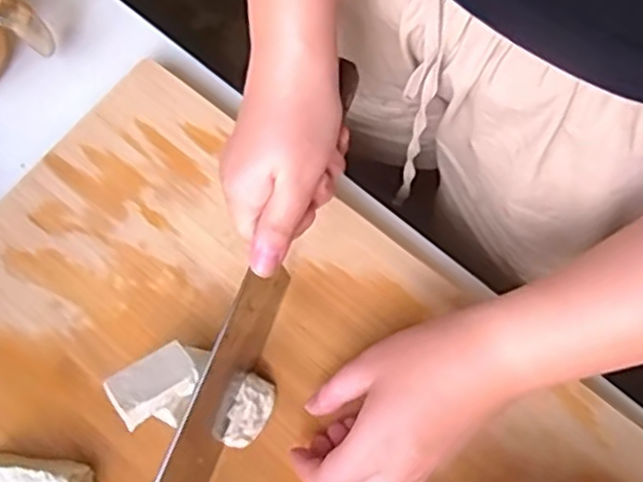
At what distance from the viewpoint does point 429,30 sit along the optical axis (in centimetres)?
36.7

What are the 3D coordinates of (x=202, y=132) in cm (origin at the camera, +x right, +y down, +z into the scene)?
(-8.7, -8.0, 51.0)

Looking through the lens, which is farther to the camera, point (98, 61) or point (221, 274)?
point (98, 61)

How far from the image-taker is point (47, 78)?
0.54 meters

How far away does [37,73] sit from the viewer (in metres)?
0.54

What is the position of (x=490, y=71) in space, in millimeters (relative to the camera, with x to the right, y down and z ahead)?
(87, -88, 362)

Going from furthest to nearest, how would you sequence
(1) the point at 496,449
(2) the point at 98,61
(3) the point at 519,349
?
(2) the point at 98,61, (1) the point at 496,449, (3) the point at 519,349

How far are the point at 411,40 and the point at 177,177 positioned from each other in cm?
19.9

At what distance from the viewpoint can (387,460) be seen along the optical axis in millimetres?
383

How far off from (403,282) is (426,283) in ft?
0.05

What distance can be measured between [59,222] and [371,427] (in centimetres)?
25.7

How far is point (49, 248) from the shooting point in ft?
1.59

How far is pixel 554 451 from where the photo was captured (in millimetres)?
453

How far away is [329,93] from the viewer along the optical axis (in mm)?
366

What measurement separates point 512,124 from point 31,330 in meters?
0.33

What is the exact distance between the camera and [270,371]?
1.516 ft

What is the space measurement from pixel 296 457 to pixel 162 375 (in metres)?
0.09

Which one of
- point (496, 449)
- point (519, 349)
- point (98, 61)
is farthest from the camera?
point (98, 61)

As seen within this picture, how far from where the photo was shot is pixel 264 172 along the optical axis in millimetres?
370

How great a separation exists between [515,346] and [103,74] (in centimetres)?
37.2

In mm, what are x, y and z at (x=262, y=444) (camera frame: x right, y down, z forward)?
(-37, 124, 457)

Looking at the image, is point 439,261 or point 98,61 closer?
point 439,261

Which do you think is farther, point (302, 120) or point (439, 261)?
point (439, 261)
